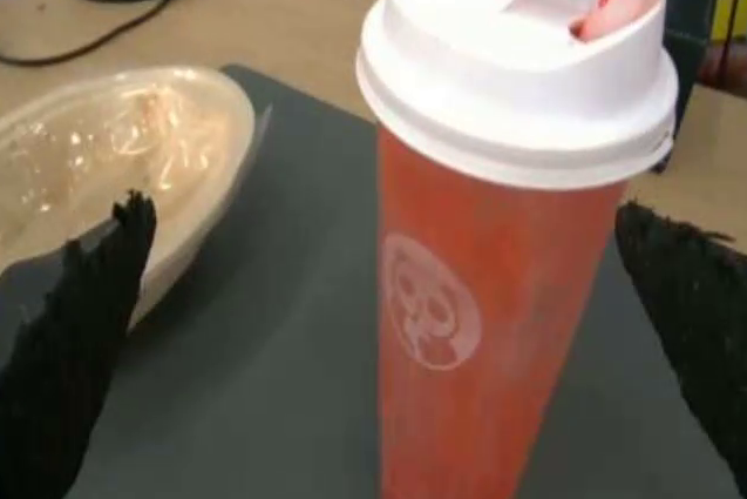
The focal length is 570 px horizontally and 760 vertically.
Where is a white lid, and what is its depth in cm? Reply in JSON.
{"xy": [513, 103], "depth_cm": 12.7}
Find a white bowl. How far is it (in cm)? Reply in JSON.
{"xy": [164, 133], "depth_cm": 37.2}
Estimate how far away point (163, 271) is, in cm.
27.4
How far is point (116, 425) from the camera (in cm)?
28.4
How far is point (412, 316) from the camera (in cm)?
17.2
